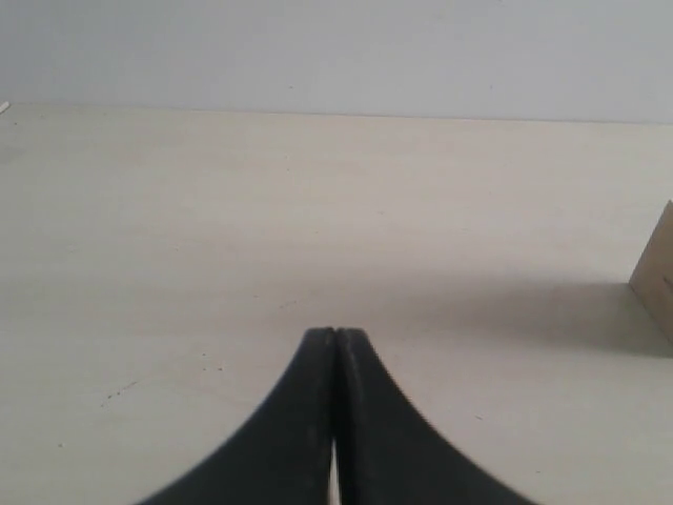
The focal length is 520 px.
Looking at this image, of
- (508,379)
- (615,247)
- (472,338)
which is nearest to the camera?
(508,379)

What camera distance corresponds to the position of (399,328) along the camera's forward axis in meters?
0.37

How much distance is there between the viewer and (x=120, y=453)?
0.29m

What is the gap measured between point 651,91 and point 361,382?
0.75 meters

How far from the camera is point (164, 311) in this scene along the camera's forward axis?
1.238 ft

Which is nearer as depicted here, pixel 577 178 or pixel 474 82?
pixel 577 178

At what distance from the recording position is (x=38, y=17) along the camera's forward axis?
0.60 m

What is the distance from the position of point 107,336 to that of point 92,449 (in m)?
0.09

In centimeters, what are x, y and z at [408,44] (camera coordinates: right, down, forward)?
(9.0, -22.5, 63.4)

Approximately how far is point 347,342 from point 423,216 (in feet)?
1.30

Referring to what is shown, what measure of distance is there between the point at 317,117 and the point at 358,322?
374 mm

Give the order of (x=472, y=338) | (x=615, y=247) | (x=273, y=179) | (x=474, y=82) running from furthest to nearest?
(x=474, y=82), (x=273, y=179), (x=615, y=247), (x=472, y=338)

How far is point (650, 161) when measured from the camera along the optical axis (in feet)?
2.00

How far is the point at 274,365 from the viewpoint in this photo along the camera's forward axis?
1.119ft

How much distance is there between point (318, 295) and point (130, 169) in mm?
274

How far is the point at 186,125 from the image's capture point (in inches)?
25.27

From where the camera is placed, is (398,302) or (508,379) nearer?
(508,379)

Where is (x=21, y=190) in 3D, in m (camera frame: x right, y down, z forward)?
(-0.301, -0.037, 0.503)

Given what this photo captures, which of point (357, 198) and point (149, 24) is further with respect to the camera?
point (149, 24)

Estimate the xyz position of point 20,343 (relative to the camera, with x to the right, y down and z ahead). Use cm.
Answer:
(-21.0, 7.6, 34.9)

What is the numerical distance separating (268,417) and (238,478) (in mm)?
17

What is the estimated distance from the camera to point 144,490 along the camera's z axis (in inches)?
10.72

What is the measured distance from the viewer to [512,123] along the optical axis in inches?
27.05
